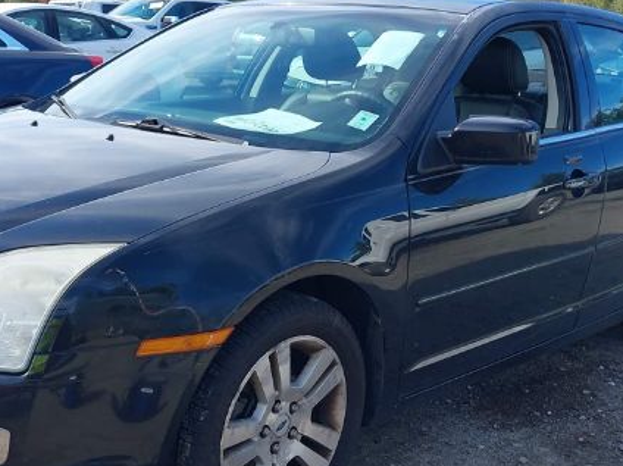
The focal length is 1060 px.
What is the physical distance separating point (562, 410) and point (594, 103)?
1.27 meters

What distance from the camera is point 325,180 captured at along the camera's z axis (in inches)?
126

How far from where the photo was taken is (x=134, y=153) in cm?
333

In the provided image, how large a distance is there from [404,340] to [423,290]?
0.57ft

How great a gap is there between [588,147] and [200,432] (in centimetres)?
223

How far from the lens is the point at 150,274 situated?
2667 millimetres

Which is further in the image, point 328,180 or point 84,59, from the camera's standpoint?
point 84,59

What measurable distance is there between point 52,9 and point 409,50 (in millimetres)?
9858

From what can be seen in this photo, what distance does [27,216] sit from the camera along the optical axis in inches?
108

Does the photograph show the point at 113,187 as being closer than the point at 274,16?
Yes

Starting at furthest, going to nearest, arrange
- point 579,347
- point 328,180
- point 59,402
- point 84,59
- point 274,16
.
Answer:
point 84,59 → point 579,347 → point 274,16 → point 328,180 → point 59,402

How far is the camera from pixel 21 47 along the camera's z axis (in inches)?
294

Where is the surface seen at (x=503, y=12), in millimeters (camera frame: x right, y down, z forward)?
(719, -834, 4152)

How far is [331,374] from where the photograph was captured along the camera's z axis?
10.6 ft

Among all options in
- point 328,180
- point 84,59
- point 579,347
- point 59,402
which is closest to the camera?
point 59,402

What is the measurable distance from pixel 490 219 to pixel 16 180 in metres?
1.63

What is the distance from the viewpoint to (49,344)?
2.51 m

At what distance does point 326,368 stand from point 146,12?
22.3 metres

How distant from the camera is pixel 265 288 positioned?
9.49 ft

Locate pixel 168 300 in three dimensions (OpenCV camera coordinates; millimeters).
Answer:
(-364, 172, 2678)

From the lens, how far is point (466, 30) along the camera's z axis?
3920 mm

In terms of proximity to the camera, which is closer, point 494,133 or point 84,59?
point 494,133

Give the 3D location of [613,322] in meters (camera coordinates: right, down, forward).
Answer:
(1.32, 0.40, 4.85)
